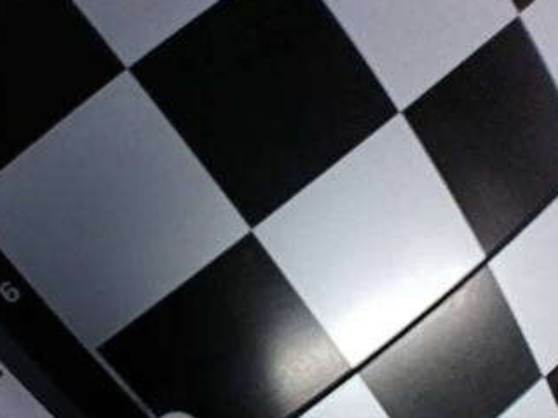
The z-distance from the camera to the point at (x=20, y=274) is 9cm.
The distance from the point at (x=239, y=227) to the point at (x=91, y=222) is 2cm.
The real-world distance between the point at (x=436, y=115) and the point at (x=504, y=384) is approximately 6cm.
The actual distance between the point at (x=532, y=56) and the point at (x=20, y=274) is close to 10cm.
